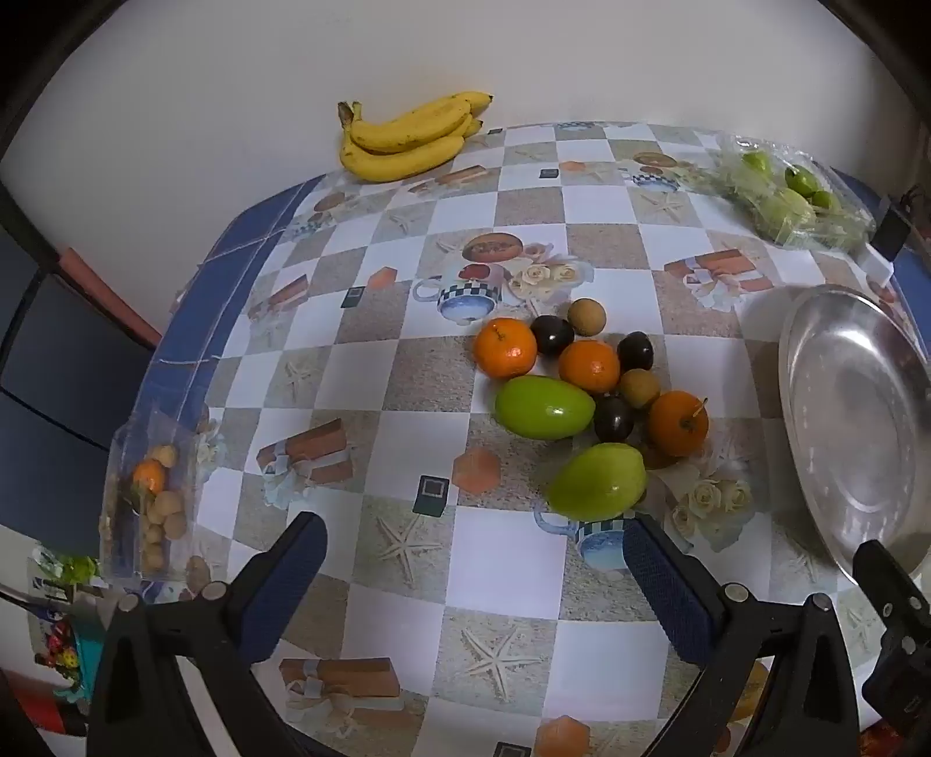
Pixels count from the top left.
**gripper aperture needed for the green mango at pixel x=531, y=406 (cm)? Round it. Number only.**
3

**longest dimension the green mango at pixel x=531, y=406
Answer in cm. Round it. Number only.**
5

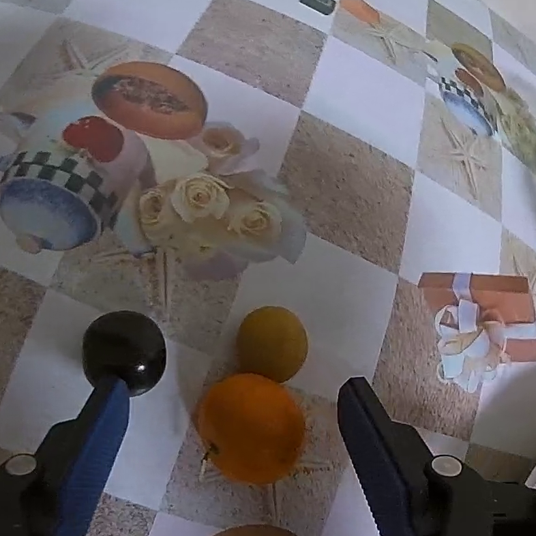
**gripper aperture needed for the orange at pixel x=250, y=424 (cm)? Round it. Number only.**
3

